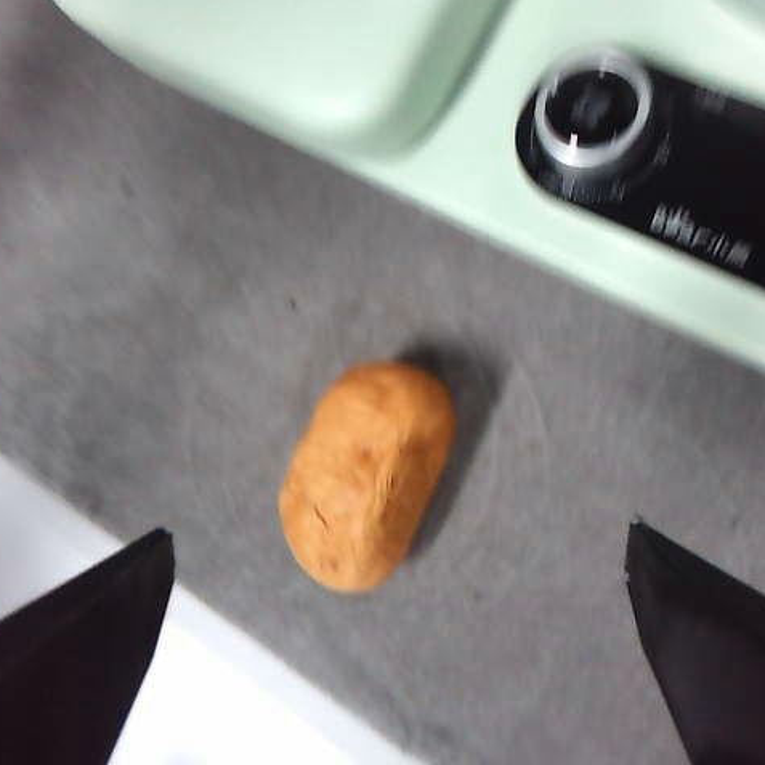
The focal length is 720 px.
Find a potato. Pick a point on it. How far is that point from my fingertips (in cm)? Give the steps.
Where the fingertips would meet: pixel (405, 551), depth ≈ 12.3 cm
Potato: pixel (366, 473), depth ≈ 25.8 cm
Ahead = object depth − fingertip depth = 25.8 − 12.3 = 13.5 cm
Right of the fingertips ≈ -1.3 cm
Down from the fingertips ≈ 0.5 cm
Distance = √(ahead² + right² + down²) = √(13.5² + (-1.3)² + 0.5²) = 13.6 cm
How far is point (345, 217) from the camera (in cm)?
31.8
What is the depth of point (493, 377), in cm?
29.4
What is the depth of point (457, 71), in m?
0.236
